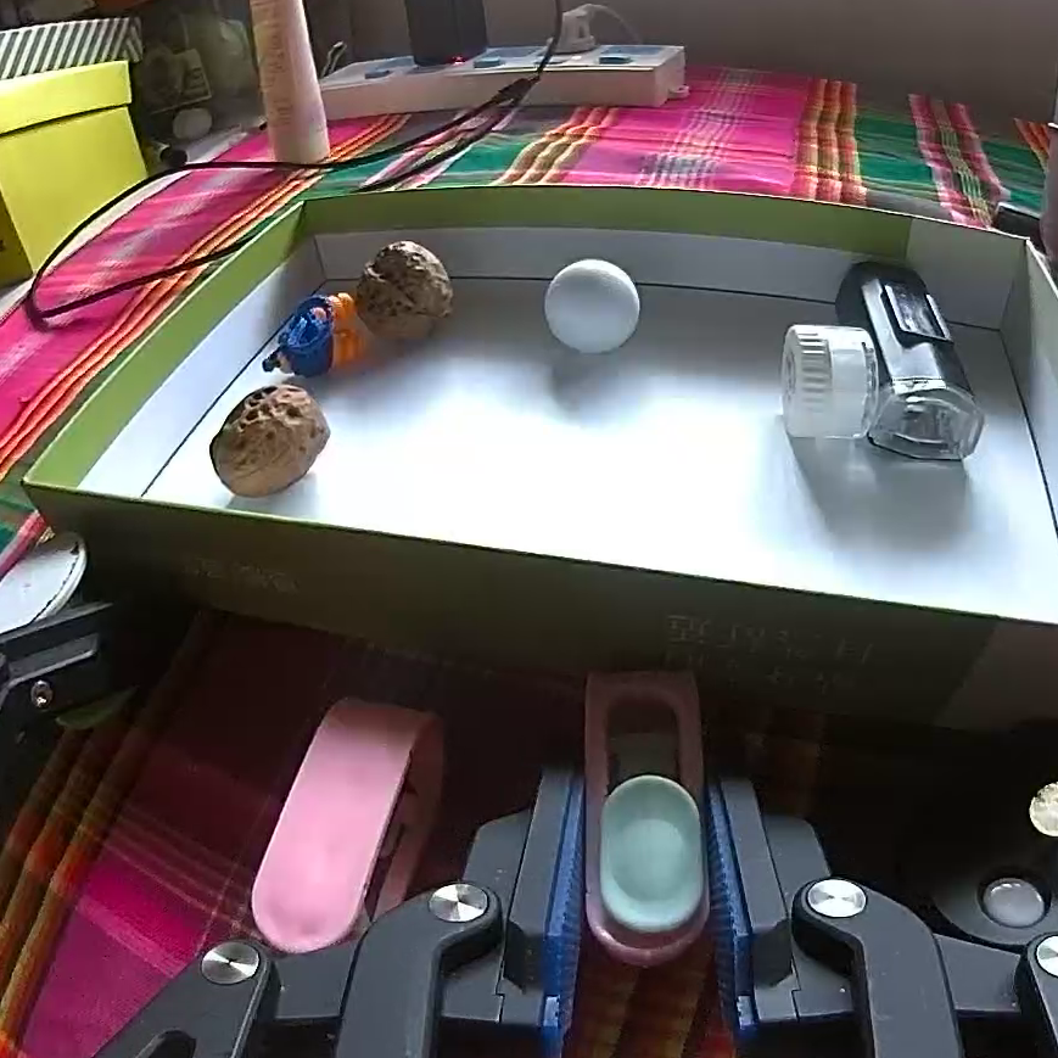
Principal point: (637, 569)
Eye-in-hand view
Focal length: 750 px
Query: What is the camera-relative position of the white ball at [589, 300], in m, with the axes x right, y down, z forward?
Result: (-0.012, -0.072, 0.191)
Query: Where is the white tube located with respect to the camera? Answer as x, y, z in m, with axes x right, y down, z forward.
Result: (-0.185, -0.256, 0.316)
